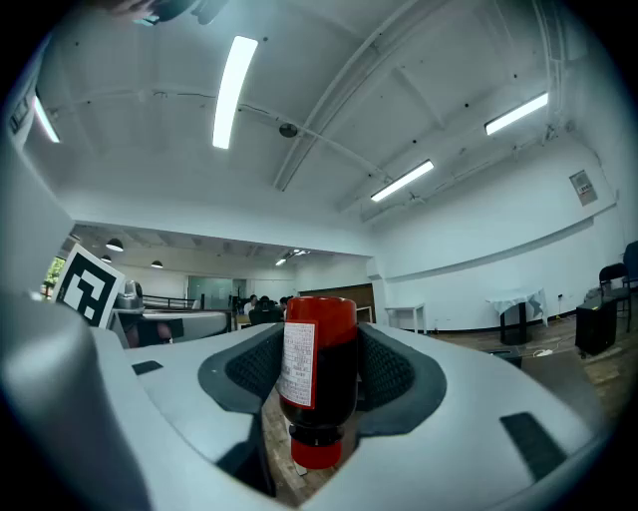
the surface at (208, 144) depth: 6.7 ft.
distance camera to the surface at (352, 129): 6.9 ft.
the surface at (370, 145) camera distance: 7.8 ft.
